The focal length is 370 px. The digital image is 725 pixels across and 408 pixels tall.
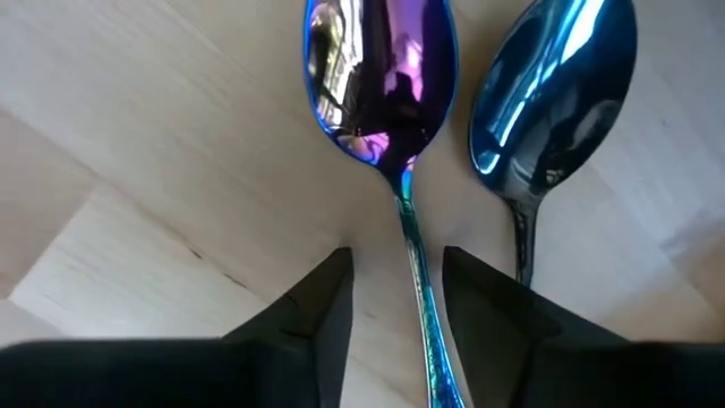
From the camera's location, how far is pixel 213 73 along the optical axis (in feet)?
0.284

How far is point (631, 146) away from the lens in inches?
3.85

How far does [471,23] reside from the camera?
3.45 inches

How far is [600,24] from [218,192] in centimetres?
9.3

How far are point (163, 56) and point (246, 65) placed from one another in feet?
0.062

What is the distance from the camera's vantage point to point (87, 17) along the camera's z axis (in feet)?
0.268

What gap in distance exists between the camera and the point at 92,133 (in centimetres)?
8.8

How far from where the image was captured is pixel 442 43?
7.9 centimetres

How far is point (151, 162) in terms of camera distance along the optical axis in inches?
3.58

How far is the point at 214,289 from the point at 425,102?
74 mm

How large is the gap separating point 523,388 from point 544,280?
48 millimetres

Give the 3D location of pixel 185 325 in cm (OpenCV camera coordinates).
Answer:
(-5.0, 3.3, 10.3)

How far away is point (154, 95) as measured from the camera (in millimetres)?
87

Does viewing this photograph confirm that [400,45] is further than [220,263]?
No

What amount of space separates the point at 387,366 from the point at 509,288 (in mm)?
52

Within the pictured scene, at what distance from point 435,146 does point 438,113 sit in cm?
1.2

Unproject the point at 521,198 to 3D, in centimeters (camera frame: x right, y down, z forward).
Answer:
(4.0, -0.2, 9.5)

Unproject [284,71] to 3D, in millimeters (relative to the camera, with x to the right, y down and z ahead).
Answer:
(-19, -32, 88)

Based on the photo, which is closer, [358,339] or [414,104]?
[414,104]

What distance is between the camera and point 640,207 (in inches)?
4.04
